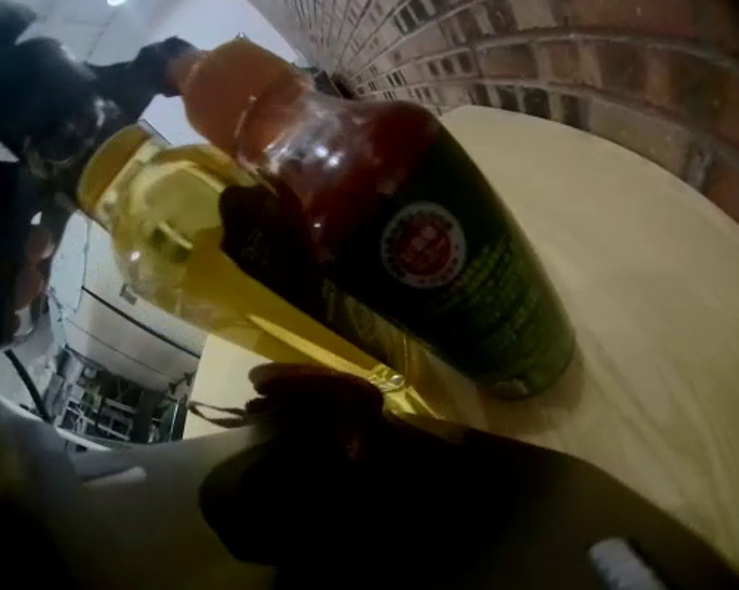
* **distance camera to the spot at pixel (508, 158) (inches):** 7.5
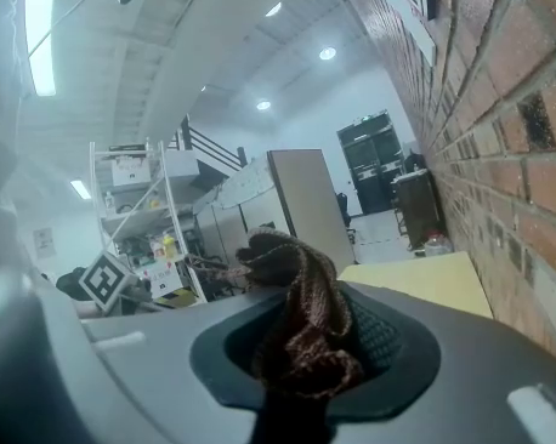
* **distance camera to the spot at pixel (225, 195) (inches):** 116.1
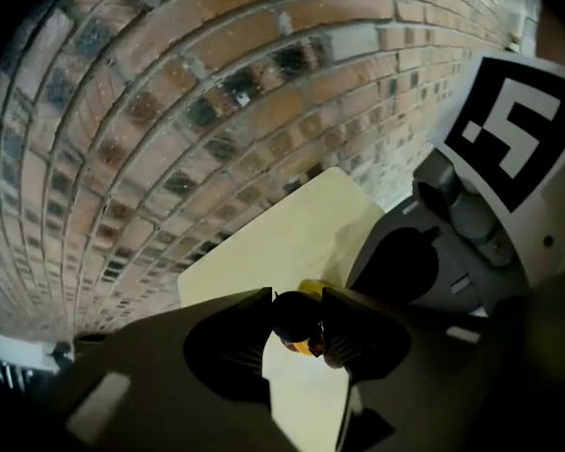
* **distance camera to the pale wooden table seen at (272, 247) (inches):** 13.4
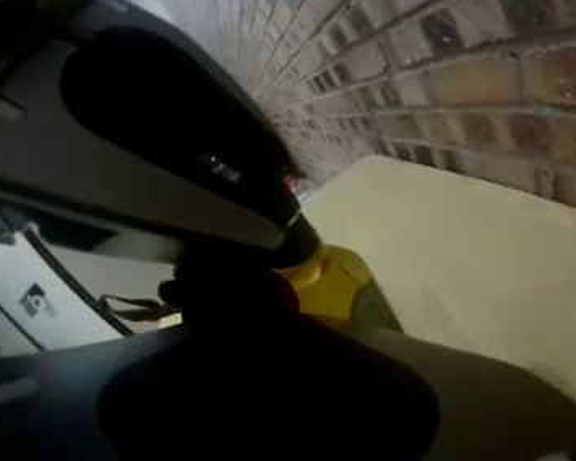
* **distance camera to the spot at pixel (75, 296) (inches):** 45.3
